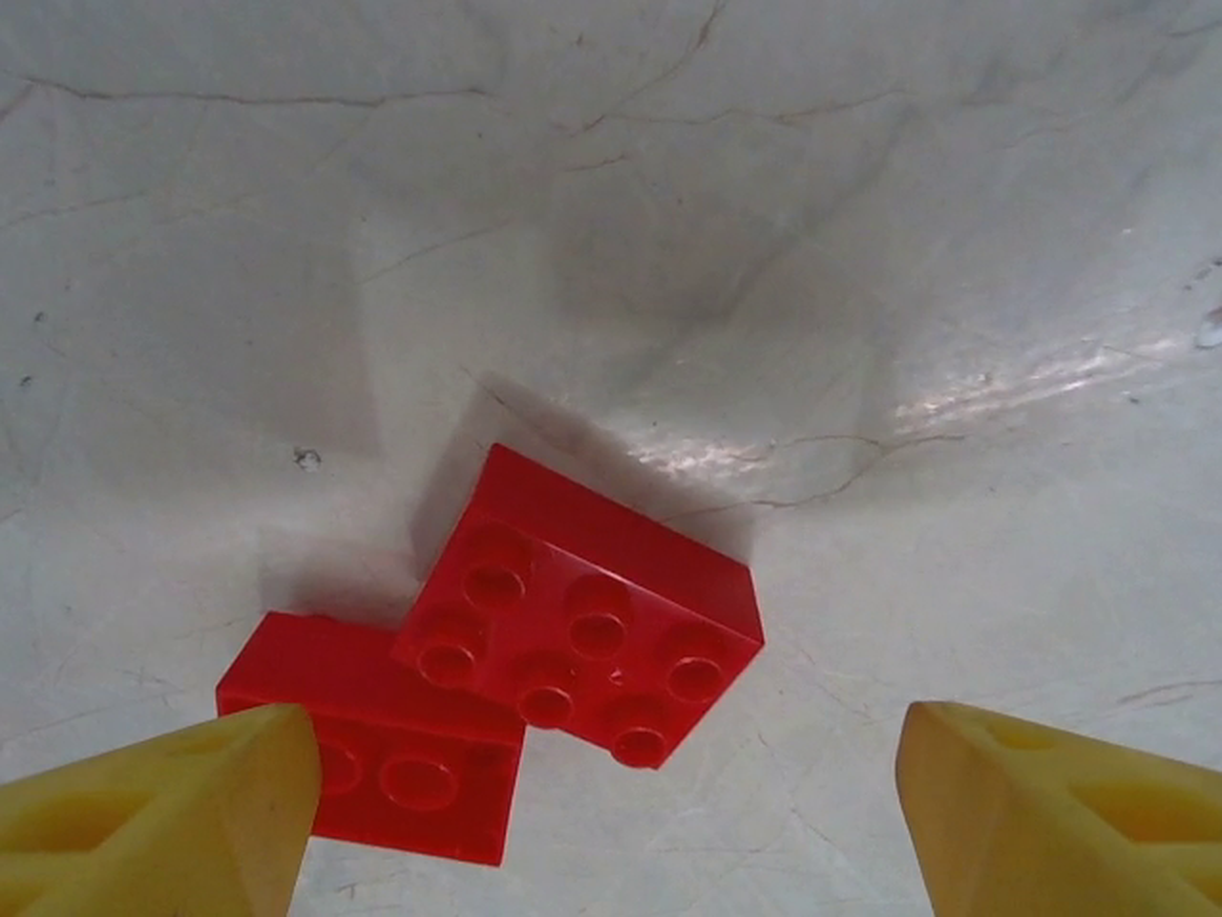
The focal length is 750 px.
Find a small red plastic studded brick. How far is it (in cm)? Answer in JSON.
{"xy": [566, 606], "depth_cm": 10.6}
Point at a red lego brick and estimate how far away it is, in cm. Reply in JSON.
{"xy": [422, 755], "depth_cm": 11.8}
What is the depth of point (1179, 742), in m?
0.140
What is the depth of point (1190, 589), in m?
0.124
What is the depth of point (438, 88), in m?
0.095
